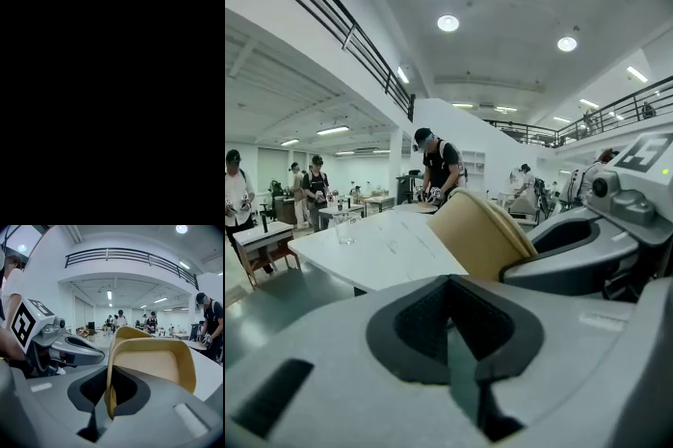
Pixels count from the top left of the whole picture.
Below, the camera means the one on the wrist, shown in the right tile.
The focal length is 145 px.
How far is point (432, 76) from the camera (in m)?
5.067
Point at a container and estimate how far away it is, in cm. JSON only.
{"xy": [475, 237], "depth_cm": 11.6}
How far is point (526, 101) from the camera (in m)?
6.002
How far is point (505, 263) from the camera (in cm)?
11.0
